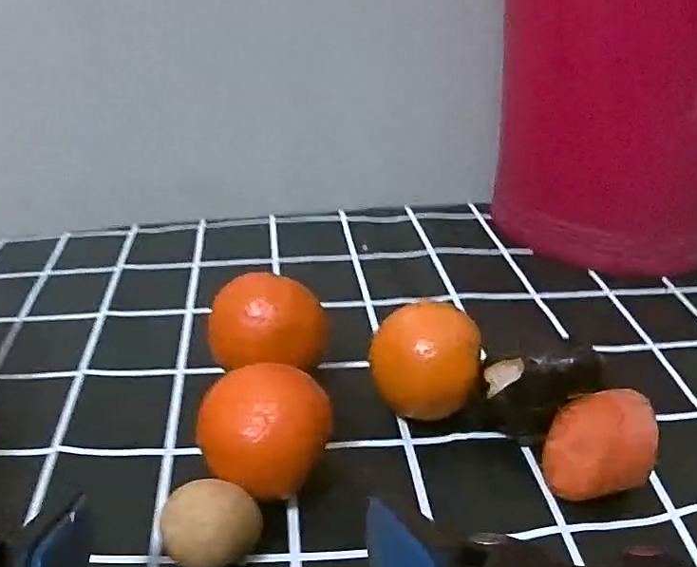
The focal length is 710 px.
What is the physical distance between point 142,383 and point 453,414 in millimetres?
115

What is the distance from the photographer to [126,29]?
0.383 metres

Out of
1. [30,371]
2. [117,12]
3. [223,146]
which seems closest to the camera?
[30,371]

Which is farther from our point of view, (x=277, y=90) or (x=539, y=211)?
(x=277, y=90)

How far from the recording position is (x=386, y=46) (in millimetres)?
410

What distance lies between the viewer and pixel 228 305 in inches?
9.45

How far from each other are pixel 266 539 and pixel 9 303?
0.194 m

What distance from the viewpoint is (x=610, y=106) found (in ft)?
1.041

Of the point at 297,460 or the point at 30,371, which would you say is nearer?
the point at 297,460

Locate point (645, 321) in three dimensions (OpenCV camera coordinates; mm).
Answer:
(137, 15, 306)

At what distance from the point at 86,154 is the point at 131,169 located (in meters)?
0.030

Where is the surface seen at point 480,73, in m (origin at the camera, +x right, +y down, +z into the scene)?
(0.085, -0.130, 0.423)

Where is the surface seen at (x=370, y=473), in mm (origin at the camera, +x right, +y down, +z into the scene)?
(8, 59, 217)

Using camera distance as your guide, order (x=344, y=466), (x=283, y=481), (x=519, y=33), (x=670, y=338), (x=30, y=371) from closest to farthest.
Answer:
1. (x=283, y=481)
2. (x=344, y=466)
3. (x=30, y=371)
4. (x=670, y=338)
5. (x=519, y=33)

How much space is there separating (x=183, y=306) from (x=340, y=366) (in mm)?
84

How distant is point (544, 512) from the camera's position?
0.663 ft

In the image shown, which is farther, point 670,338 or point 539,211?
point 539,211

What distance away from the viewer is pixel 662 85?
0.305 metres

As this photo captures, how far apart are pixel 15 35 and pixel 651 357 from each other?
0.381 m

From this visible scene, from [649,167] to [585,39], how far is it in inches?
2.68

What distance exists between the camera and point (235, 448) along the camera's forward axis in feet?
0.614

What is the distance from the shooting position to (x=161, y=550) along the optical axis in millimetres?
185

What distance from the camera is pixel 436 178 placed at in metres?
0.446
